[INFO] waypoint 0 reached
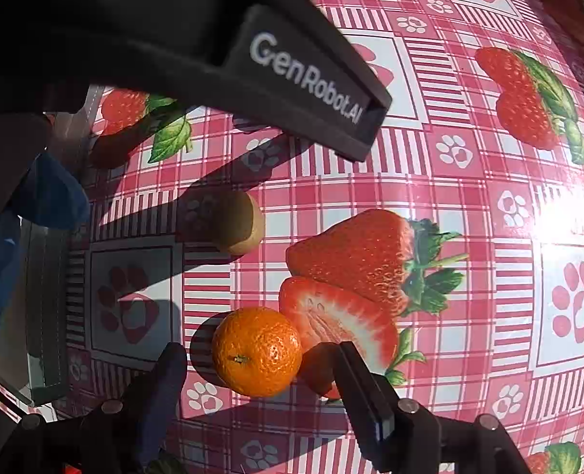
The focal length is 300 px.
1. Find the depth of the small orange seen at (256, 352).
Maybe 10.1 cm.
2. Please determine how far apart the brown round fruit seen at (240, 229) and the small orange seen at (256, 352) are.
That's roughly 4.9 cm.
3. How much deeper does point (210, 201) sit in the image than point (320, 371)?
Approximately 2.4 cm.
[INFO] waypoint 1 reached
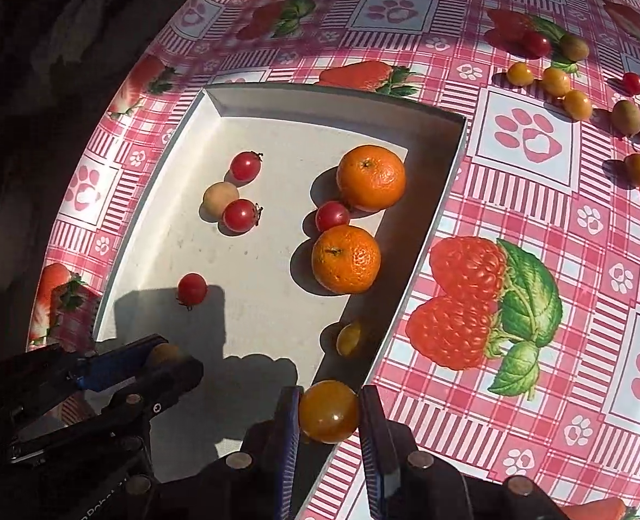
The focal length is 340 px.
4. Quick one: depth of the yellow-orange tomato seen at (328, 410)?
Depth: 10.2 cm.
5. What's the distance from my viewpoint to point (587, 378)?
That's 13.7 cm.
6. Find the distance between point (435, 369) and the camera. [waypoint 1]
17.1 cm, roughly.
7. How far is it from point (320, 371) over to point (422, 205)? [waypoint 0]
Approximately 8.9 cm.
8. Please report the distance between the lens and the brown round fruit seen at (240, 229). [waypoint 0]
Somewhere near 11.9 cm.
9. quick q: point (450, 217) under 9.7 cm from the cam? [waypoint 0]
No
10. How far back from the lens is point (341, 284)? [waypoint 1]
Roughly 17.1 cm from the viewpoint.
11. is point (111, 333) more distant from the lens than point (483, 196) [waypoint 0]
Yes
